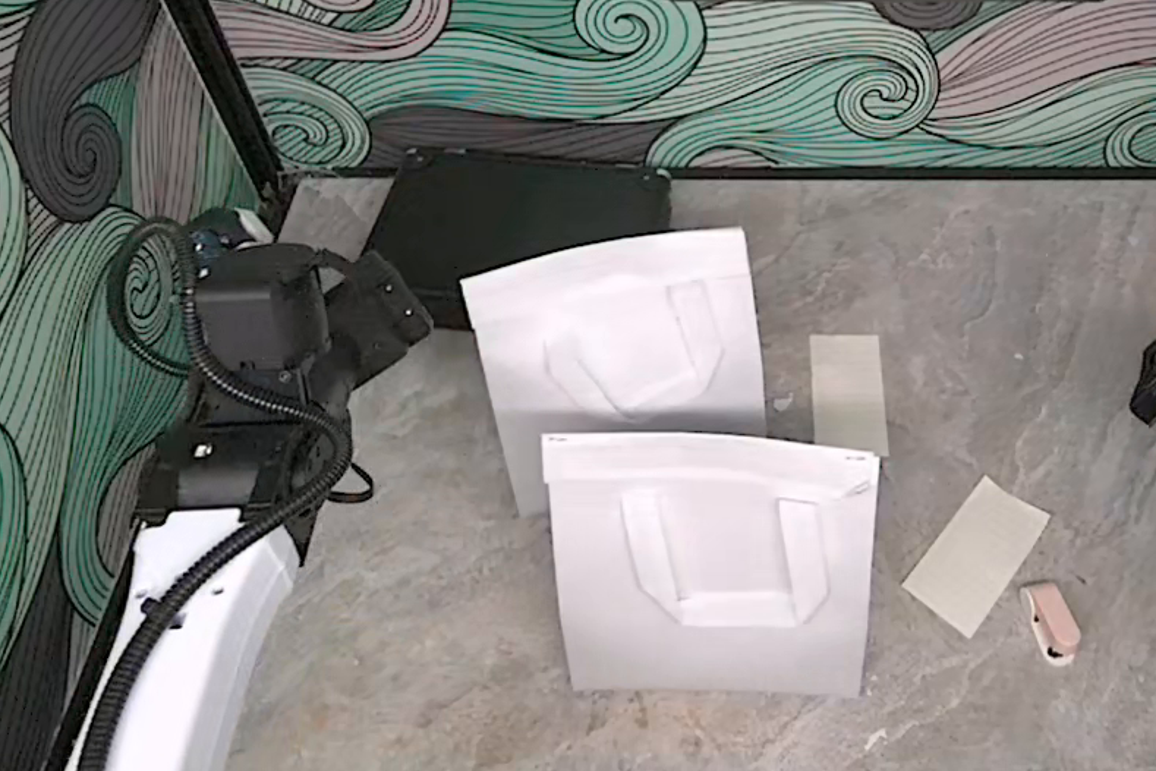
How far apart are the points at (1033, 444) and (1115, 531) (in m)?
0.11
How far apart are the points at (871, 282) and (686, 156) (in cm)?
27.8
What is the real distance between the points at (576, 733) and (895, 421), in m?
0.40
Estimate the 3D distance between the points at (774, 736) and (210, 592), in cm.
50.1
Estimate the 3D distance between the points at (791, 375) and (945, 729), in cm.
35.5
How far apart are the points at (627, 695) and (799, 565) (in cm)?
22.4
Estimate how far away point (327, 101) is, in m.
1.21
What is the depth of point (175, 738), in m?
0.43
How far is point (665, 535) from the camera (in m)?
0.75
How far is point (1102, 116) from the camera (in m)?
1.23
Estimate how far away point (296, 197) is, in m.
1.22
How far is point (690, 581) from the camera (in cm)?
77.8
